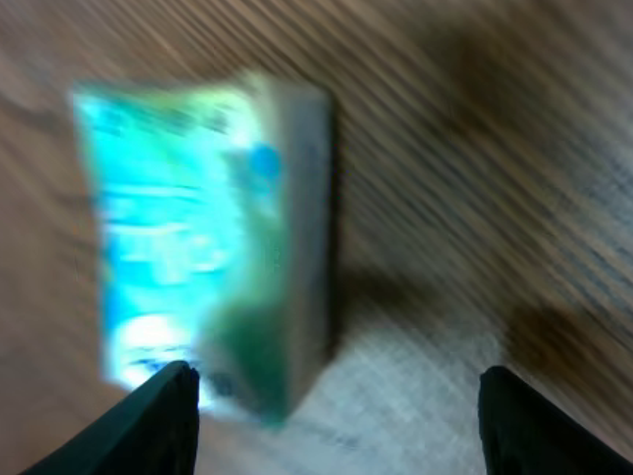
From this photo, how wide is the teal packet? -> 5.0 centimeters
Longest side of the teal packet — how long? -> 7.0 centimeters
